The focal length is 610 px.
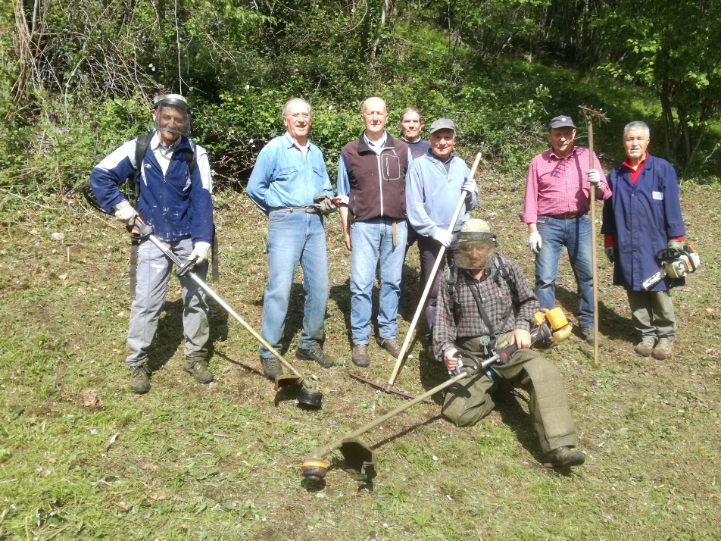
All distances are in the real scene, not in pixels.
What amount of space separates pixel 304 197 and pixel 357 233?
0.62 meters

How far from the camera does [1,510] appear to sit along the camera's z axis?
3.69m

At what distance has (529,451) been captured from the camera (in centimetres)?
466

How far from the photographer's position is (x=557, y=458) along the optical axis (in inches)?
170

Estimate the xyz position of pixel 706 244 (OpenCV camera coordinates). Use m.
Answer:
(5.45, -0.41, 9.65)

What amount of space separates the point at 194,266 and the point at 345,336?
194 cm

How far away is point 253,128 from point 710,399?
7126 mm

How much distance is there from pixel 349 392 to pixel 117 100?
5.76 m

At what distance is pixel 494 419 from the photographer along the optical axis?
16.6 feet

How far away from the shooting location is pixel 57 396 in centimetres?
487

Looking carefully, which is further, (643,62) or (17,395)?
(643,62)

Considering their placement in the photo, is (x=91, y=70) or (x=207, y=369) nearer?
(x=207, y=369)

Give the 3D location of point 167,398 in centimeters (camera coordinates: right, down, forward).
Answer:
(-157, 105, 500)

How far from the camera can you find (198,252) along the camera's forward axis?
4.90 meters

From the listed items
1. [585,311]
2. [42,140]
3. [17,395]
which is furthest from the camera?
[42,140]

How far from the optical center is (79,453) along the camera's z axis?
4.23 meters

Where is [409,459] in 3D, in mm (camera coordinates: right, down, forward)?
(361, 1395, 4528)

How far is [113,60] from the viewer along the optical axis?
355 inches

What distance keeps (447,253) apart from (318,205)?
4.21 feet

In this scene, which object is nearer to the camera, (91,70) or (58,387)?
(58,387)

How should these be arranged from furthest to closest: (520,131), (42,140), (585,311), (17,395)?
(520,131) → (42,140) → (585,311) → (17,395)

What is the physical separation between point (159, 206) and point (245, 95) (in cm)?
537

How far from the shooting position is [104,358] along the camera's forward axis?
5450mm
